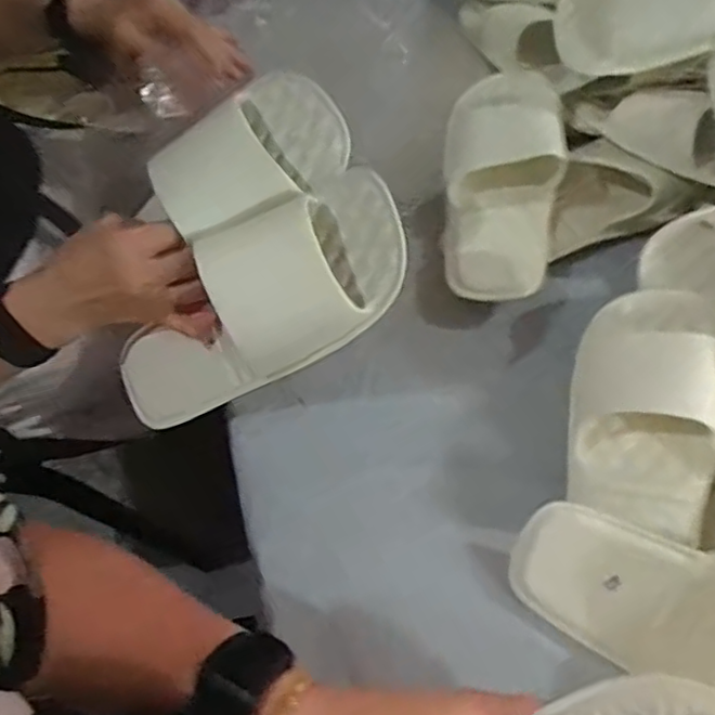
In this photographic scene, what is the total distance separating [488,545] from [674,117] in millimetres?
388

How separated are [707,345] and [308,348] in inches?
10.49

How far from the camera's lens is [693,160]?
22.66 inches

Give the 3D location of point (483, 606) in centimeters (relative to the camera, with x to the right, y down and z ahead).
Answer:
(8.6, 16.9, 47.7)

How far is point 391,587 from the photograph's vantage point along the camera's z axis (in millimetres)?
494

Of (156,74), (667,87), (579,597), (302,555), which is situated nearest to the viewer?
(579,597)

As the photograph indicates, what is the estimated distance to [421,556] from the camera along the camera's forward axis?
496 millimetres

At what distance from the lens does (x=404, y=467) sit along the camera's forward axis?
51.7 cm

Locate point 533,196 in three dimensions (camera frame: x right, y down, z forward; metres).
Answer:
(0.156, -0.142, 0.622)

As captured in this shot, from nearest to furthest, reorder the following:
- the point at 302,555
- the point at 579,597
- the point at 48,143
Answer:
1. the point at 579,597
2. the point at 302,555
3. the point at 48,143

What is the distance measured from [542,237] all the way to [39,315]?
0.41 meters

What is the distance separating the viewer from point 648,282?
52.3 centimetres

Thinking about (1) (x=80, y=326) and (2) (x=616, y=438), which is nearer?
(2) (x=616, y=438)

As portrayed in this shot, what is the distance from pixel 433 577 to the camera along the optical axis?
0.49m

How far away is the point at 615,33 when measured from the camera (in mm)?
618

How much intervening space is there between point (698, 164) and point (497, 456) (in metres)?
0.30

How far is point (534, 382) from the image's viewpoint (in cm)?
55.3

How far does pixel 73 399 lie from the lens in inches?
30.34

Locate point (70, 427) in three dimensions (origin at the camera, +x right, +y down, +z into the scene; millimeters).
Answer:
(-328, 80, 804)

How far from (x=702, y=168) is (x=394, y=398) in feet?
1.08

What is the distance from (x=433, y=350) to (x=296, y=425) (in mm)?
125

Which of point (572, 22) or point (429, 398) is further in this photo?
point (572, 22)

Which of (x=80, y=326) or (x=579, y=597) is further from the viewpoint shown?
(x=80, y=326)
